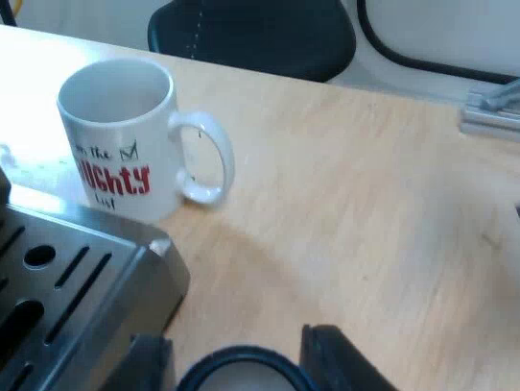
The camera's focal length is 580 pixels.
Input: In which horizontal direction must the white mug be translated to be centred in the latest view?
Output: right
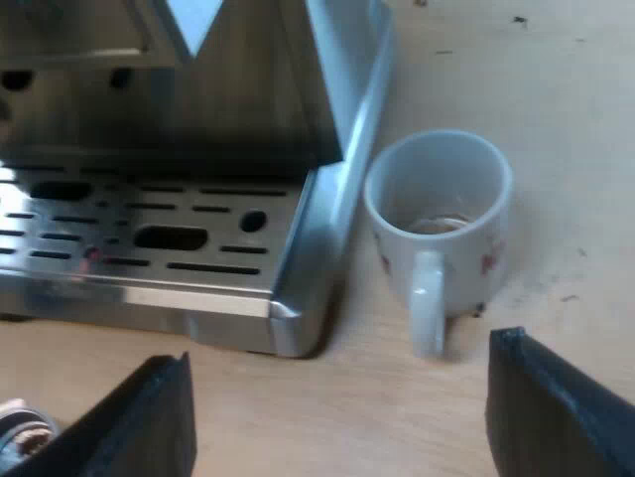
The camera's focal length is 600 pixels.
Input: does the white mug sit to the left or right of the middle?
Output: right
